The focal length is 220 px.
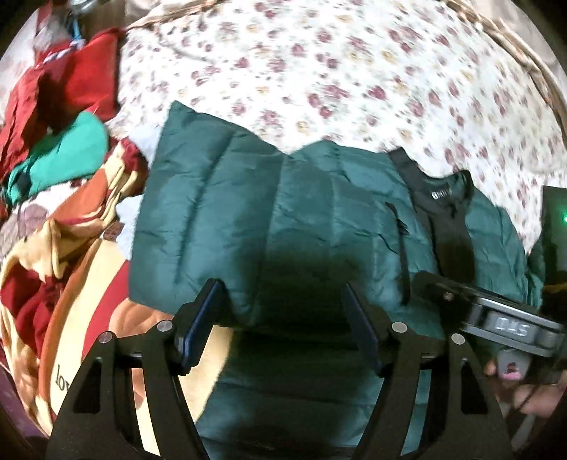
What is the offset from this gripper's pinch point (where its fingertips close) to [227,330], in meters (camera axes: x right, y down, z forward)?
(-0.047, 0.052, 0.045)

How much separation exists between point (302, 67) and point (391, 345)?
0.41 metres

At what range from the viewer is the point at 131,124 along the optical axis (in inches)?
14.64

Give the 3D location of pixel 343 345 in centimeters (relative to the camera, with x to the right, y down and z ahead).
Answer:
(5.1, 9.3, 15.7)

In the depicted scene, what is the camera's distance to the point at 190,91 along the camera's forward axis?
0.34 meters

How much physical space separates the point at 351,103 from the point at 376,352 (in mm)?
358

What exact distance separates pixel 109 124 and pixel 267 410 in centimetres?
60.6

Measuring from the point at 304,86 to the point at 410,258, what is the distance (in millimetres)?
315

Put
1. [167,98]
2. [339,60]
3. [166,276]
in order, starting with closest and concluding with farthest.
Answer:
[166,276]
[339,60]
[167,98]

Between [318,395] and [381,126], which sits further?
[381,126]

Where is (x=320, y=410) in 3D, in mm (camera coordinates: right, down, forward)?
(29, 132, 120)

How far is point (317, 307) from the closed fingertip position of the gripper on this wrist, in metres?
0.03

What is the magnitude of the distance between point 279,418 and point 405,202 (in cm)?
29.0

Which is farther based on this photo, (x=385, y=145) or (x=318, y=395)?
(x=385, y=145)

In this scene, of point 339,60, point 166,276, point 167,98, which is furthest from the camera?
point 167,98

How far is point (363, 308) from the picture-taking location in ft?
0.29

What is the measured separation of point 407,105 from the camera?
282mm

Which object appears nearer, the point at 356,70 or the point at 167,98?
the point at 356,70

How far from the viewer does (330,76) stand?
295 mm

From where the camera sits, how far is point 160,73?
0.34m

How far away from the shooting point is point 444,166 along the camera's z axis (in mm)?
295

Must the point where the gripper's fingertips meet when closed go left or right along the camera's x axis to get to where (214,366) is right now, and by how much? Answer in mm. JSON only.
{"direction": "left", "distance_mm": 55}

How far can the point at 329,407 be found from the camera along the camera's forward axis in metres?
0.12

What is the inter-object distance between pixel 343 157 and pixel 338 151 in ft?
0.04

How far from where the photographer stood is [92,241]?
0.24 m

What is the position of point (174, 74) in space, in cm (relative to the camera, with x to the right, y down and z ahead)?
(-23.0, -34.2, 34.1)

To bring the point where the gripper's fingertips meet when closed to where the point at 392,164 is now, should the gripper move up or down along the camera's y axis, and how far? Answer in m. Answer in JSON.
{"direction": "up", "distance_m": 0.131}
